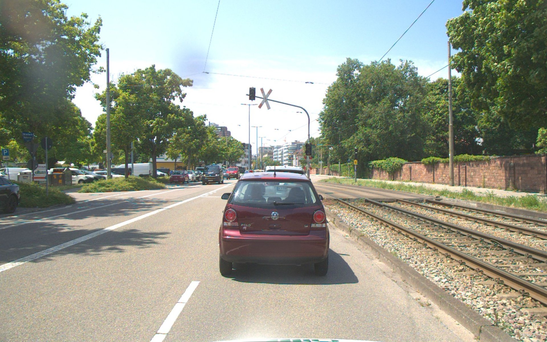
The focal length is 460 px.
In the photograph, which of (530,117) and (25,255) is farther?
(530,117)

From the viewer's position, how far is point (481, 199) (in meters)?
20.0

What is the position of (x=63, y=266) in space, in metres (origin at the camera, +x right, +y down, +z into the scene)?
(-3.33, 1.44, 7.12)

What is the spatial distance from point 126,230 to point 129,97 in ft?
103

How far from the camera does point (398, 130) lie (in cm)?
6552

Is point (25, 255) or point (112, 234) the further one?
point (112, 234)

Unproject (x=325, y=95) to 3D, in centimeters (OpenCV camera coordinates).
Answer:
(781, -1141, 7597)

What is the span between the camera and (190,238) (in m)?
10.2

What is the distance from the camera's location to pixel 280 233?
622 centimetres

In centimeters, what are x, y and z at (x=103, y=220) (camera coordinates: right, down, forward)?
(-527, 149, 1388)

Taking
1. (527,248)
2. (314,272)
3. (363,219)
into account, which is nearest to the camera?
(314,272)

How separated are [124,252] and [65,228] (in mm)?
4325

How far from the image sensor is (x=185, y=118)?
48.6 m

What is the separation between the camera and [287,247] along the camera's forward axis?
626 centimetres

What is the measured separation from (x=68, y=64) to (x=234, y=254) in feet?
56.9

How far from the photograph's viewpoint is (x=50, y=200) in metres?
21.1

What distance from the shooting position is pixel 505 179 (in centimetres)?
2883

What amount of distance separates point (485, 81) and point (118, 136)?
92.2 ft

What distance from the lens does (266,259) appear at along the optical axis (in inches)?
241

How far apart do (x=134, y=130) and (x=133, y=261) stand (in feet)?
108

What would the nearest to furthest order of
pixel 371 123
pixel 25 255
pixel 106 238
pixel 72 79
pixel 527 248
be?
pixel 25 255
pixel 527 248
pixel 106 238
pixel 72 79
pixel 371 123

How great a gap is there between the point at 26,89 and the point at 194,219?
12246mm

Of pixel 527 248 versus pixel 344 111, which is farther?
pixel 344 111
